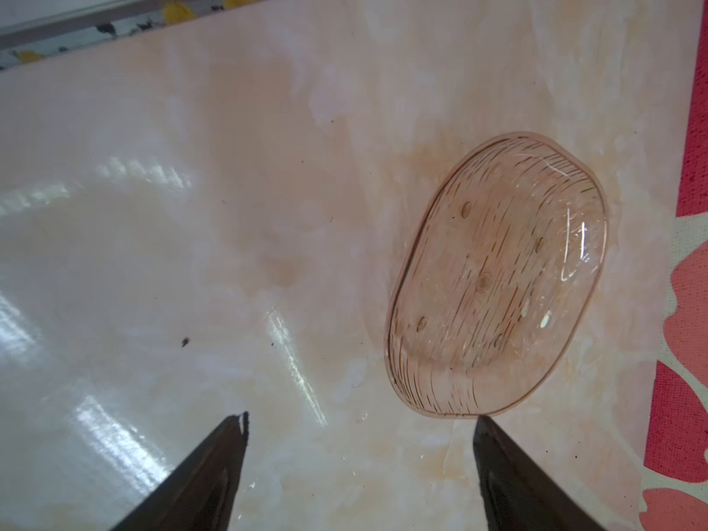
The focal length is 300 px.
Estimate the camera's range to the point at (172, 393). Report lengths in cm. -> 12.5 centimetres
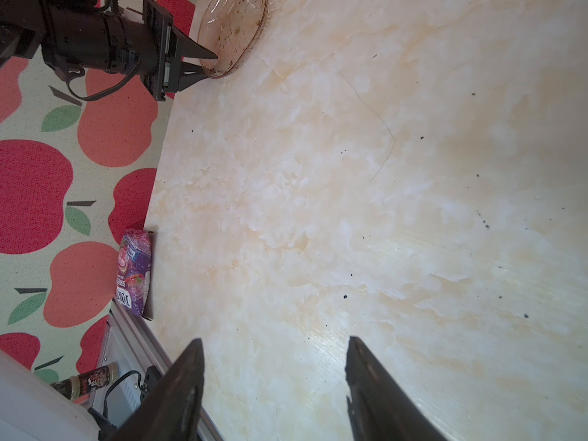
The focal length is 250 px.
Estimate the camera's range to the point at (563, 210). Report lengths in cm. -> 18.1 centimetres
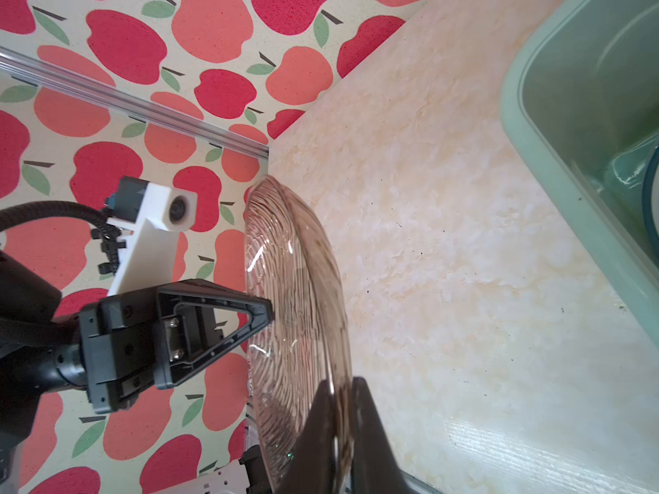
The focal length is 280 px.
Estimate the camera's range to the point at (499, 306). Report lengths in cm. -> 33.2 centimetres
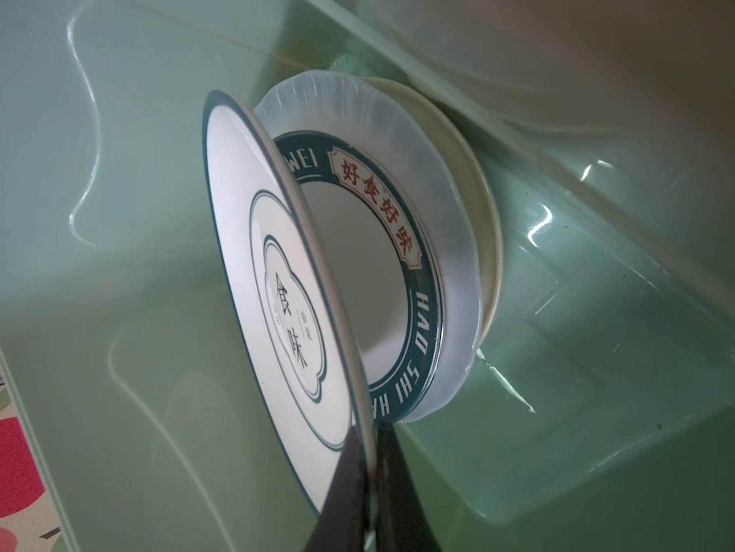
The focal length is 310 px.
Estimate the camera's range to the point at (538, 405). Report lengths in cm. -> 20.4 centimetres
